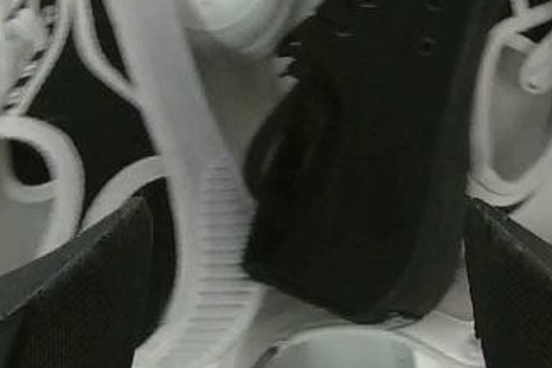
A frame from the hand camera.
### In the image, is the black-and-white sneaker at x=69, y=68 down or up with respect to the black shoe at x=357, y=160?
up

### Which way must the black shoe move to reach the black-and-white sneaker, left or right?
left

